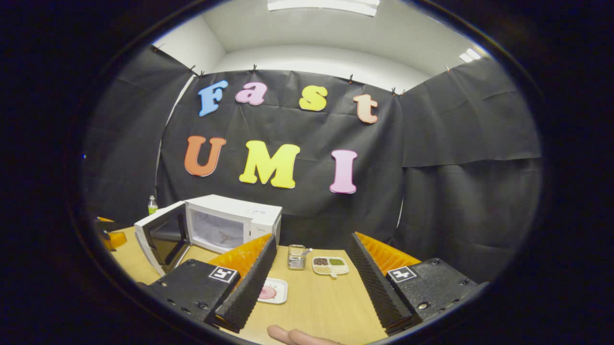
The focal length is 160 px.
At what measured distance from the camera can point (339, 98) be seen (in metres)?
1.069

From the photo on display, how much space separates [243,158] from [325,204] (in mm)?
644

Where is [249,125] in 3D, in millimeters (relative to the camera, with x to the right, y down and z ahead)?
(-409, -402, 974)

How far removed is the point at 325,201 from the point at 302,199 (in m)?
0.150

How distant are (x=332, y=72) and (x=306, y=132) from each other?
0.811 metres

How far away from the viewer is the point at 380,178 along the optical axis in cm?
101.4

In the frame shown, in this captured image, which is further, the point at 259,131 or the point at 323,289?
the point at 259,131

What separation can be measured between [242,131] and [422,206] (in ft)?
4.328

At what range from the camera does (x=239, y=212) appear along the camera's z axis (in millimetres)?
611

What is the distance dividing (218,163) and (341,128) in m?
0.908

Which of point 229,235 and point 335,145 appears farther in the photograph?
point 335,145

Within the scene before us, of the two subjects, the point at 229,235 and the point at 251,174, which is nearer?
the point at 229,235

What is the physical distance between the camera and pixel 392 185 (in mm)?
992

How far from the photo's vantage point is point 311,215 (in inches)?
38.37

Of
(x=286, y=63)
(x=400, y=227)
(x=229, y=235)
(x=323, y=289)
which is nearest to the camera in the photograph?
(x=323, y=289)

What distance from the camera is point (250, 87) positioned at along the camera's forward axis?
3.259 ft

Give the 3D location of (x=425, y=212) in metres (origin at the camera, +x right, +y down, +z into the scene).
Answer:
(0.717, 0.258, 0.714)

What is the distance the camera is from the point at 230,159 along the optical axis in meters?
0.948

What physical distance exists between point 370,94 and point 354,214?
111.4 centimetres

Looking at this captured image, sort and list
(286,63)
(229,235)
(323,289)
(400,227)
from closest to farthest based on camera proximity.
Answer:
(323,289), (229,235), (400,227), (286,63)

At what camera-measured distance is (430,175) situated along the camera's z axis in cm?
72.0

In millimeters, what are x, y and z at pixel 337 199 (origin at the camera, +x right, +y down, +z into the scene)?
(196, 176, 1002)

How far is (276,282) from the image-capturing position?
43.0 centimetres
